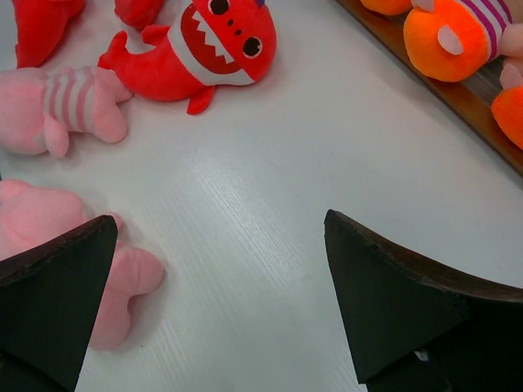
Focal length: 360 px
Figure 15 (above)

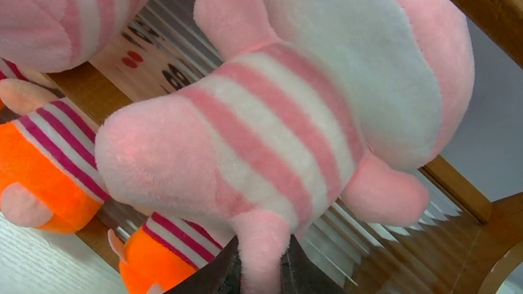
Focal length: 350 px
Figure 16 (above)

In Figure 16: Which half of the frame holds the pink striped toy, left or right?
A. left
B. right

B. right

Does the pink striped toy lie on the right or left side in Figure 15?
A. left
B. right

A. left

